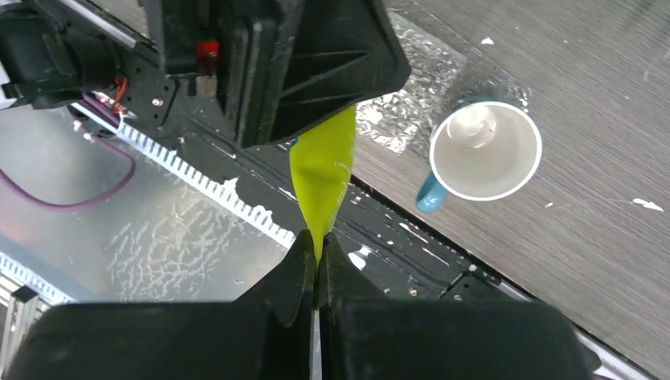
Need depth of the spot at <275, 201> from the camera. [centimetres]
~47.9 centimetres.
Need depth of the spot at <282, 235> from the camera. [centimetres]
~49.5 centimetres.
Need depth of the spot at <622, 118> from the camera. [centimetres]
~36.8 centimetres.
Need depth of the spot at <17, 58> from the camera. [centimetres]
~32.2 centimetres.
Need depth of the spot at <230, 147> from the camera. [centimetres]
~46.8 centimetres.
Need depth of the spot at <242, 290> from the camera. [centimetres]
~54.4 centimetres.
